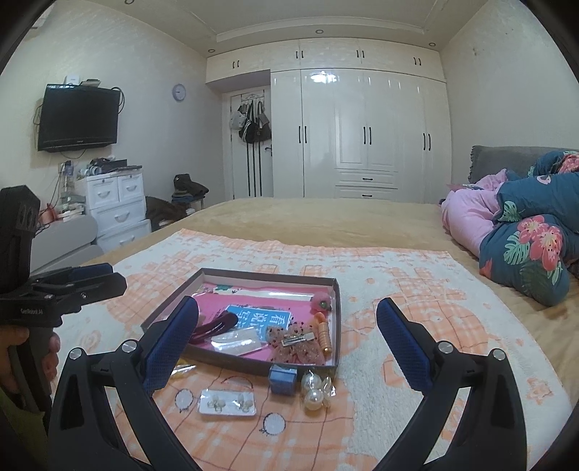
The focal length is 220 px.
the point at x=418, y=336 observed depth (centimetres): 7
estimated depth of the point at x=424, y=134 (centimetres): 216
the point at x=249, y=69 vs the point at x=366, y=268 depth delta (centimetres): 180
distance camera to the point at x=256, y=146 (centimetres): 320
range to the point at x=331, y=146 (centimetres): 251
